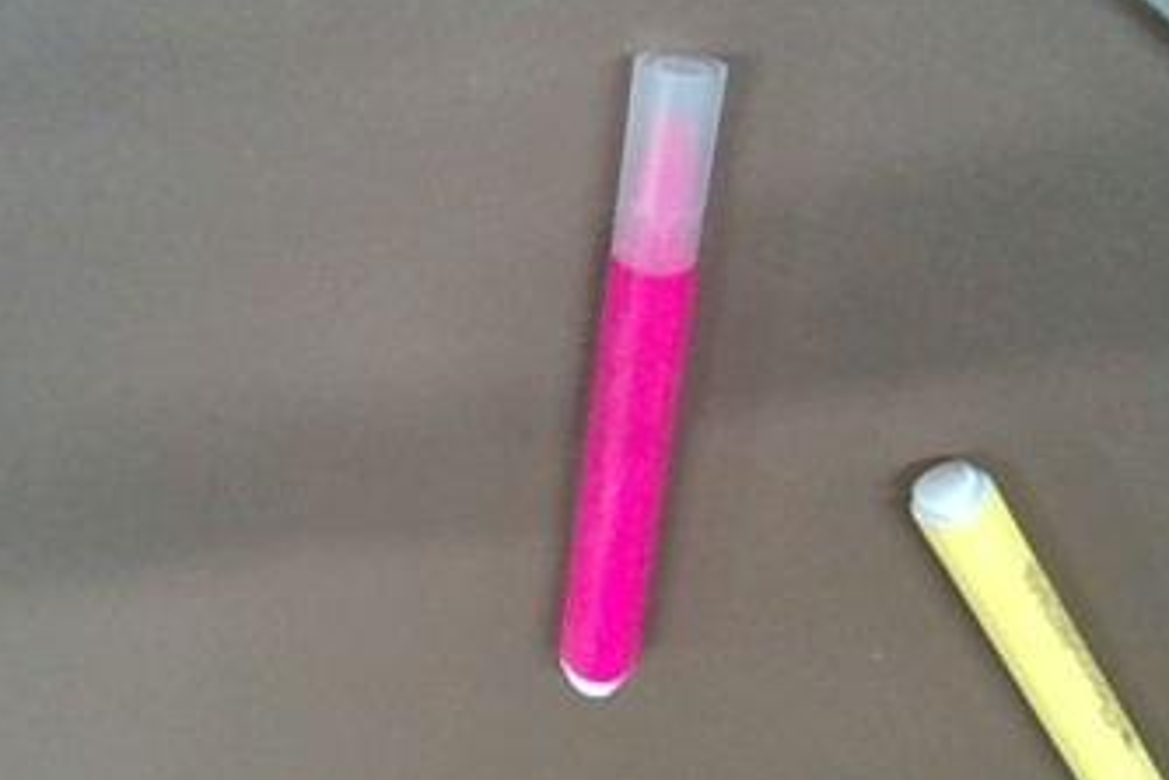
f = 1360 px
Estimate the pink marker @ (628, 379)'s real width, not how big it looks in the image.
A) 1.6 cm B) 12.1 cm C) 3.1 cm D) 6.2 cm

A

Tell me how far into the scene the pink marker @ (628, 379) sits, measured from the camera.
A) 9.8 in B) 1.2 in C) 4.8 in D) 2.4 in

A

